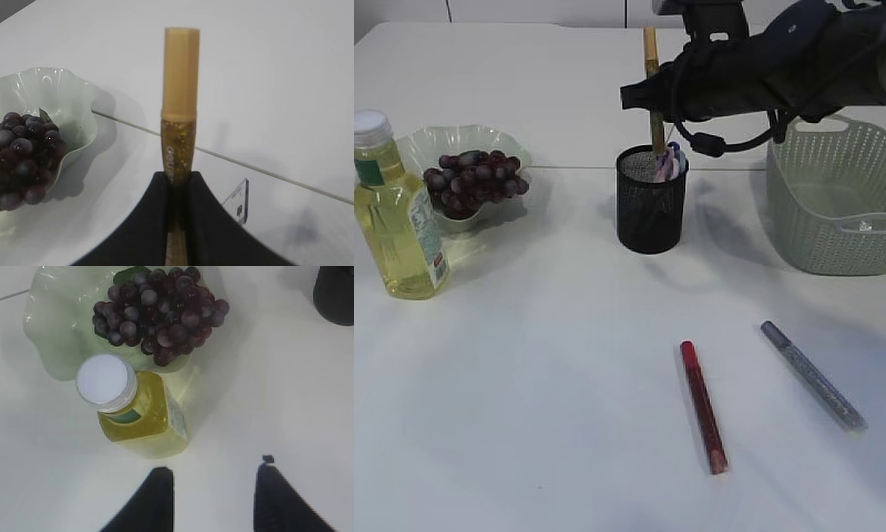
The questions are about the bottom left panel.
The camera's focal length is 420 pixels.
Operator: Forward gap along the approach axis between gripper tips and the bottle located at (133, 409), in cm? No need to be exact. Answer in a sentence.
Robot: In the pointing direction, the distance still to close between the jaws and the bottle located at (133, 409) is 20 centimetres.
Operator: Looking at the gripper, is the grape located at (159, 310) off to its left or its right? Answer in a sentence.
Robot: With the gripper as reference, the grape located at (159, 310) sits to the left.
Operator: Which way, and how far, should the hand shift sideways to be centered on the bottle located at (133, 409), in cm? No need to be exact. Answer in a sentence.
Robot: Laterally, the bottle located at (133, 409) lies away from the gripper tips by 6 centimetres to the left.
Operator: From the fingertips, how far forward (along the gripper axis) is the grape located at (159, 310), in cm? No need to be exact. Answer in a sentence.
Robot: The forward offset of the grape located at (159, 310) from the gripper's fingertips along the gripper's pointing direction is 36 centimetres.
